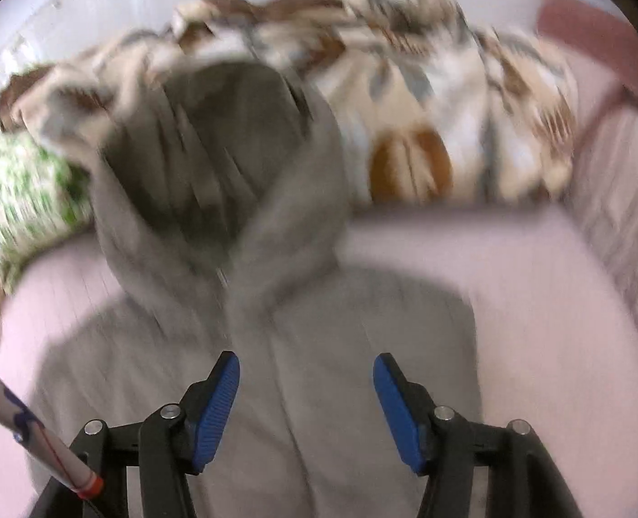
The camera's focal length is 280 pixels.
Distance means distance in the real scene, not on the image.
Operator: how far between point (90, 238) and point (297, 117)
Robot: 16.6 in
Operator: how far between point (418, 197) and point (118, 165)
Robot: 13.9 in
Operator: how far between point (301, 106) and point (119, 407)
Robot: 13.8 in
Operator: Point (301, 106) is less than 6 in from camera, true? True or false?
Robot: False
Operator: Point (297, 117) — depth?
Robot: 10.0 in
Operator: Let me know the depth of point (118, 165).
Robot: 8.5 in
